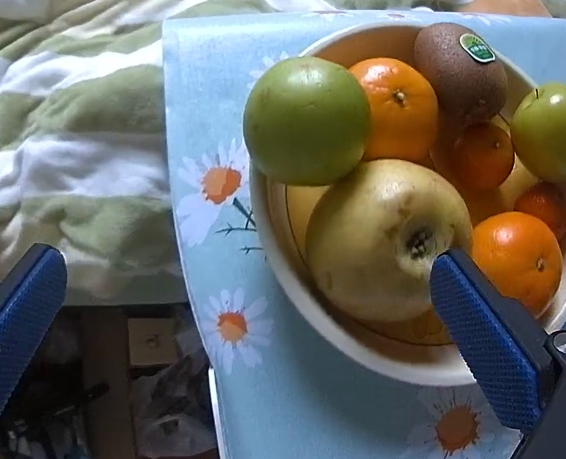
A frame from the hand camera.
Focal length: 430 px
<question>Ranking point column 39, row 384 and the stickered kiwi seen at column 461, row 72 by distance from the camera, which comes out farther?</question>
<answer>Point column 39, row 384</answer>
<question>Does the green apple seen at column 542, row 132 appear closer to the camera than the yellow pear-like fruit seen at column 384, row 241 in this picture?</question>
<answer>No</answer>
<question>How far would I have to move to get from the green apple seen at column 542, row 132 to the big green fruit seen at column 306, row 121 in a straight line? Give it in cm.</question>
<answer>12.9 cm</answer>
<question>Let me check the distance from the stickered kiwi seen at column 461, row 72 to the yellow pear-like fruit seen at column 384, row 241. Give it in cm.</question>
<answer>10.0 cm</answer>
